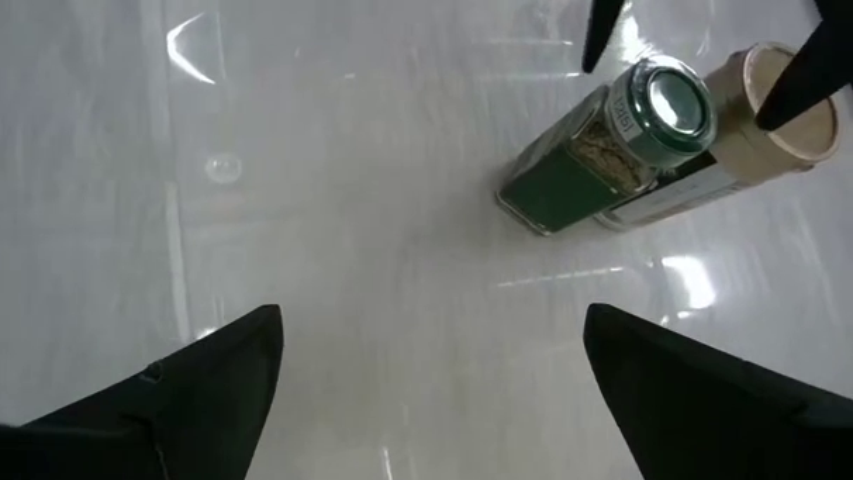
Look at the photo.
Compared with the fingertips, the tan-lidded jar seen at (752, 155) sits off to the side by 5 inches to the right.
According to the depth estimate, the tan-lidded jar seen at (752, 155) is 8 inches from the camera.
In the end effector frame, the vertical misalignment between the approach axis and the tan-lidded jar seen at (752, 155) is 1 inch up.
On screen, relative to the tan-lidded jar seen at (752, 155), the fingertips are lower.
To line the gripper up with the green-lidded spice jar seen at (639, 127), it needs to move 3 inches to the right.
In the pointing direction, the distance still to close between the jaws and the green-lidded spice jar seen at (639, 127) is 3 inches.
